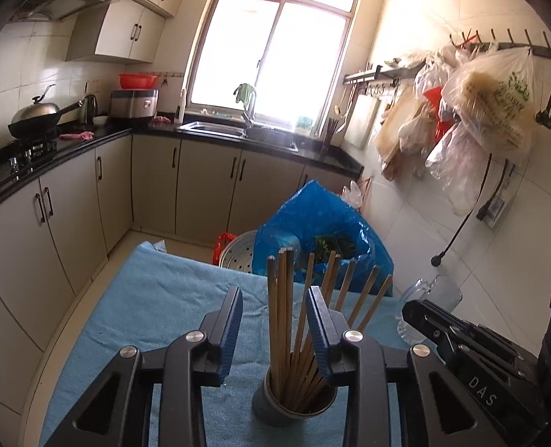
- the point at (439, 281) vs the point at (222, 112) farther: the point at (222, 112)
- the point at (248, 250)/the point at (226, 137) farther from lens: the point at (226, 137)
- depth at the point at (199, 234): 1.51 meters
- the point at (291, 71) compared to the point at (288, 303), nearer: the point at (288, 303)
